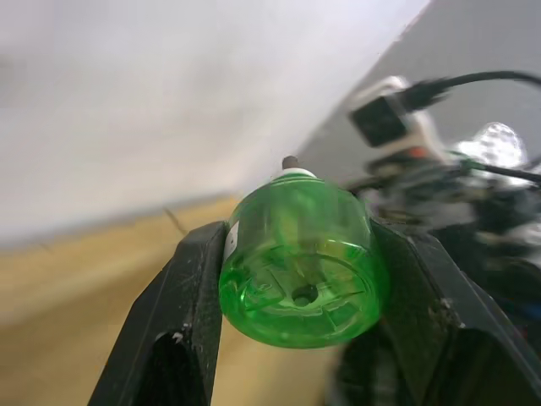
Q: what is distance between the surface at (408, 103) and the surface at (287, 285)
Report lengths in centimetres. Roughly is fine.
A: 21 cm
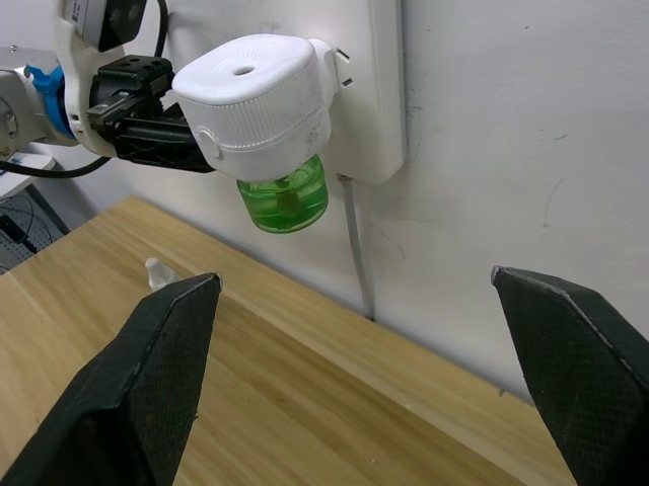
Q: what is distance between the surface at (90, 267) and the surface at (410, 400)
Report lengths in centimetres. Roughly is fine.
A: 42 cm
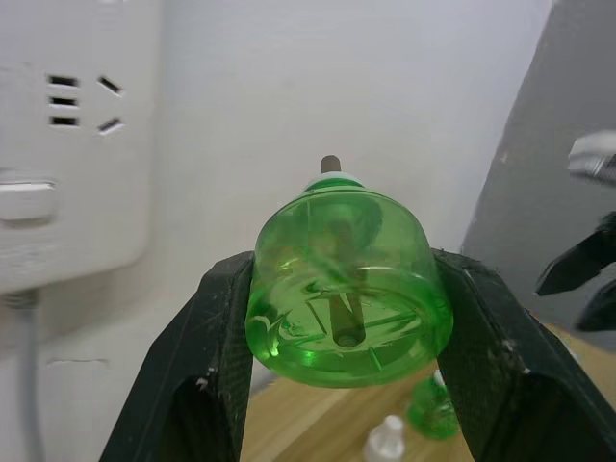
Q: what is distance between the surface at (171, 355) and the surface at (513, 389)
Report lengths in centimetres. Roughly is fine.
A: 5 cm
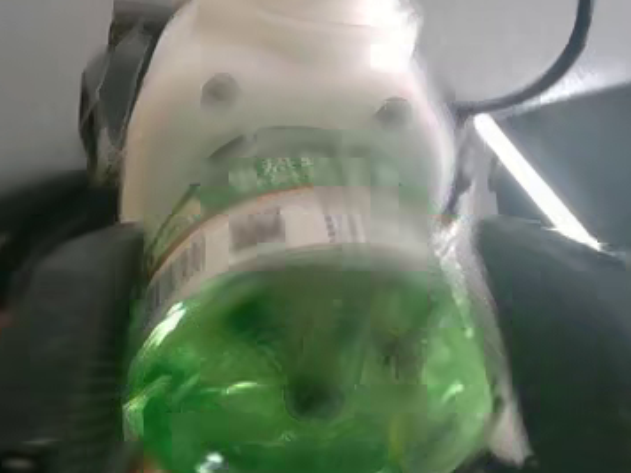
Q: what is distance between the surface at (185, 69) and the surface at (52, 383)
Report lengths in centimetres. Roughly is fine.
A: 5 cm
